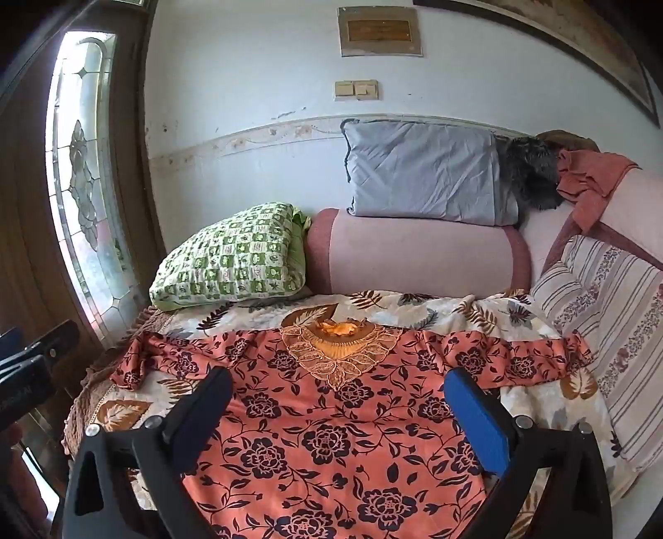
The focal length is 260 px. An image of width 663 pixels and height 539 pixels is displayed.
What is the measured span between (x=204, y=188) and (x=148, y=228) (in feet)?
1.152

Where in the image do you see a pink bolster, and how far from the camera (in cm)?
[419,257], 77.1 cm

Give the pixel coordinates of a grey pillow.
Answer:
(427, 174)

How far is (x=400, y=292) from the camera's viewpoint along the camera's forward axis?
2.625ft

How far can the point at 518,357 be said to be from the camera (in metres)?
0.431

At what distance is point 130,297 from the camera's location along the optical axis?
89.3 cm

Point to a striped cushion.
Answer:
(601, 315)

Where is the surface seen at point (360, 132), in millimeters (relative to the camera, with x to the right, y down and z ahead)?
(88, -570, 783)

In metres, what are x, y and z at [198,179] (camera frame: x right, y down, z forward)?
(-0.674, -0.546, 1.027)

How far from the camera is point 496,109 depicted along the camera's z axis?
2.253 ft

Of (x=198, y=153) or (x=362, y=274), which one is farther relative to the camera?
(x=198, y=153)

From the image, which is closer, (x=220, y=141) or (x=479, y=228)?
(x=479, y=228)

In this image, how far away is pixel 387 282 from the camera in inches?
31.58

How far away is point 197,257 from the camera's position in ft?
2.382

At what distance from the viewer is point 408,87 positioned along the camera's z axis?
73.3 centimetres

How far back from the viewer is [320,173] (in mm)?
953

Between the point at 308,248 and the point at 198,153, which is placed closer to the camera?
the point at 308,248

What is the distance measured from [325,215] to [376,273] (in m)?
0.304

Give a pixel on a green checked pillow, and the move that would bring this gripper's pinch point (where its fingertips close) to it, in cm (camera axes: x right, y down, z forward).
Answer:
[232,257], offset (-31.3, -13.8, 59.2)

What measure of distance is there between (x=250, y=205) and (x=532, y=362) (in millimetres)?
1169

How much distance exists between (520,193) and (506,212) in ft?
0.399
